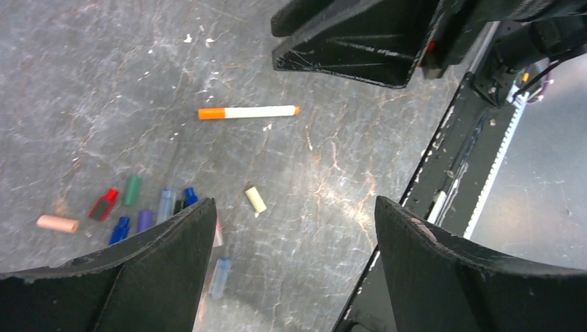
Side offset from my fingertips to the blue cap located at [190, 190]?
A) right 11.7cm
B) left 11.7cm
B
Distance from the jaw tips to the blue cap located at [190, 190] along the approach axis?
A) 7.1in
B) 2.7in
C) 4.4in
C
